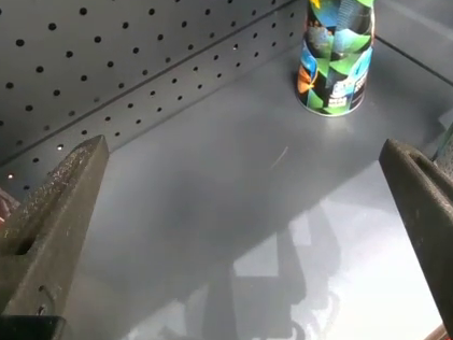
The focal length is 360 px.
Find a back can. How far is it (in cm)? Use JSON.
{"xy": [335, 45], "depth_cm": 27.8}
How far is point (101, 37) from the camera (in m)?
0.275
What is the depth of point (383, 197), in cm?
30.0
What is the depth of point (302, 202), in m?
0.304
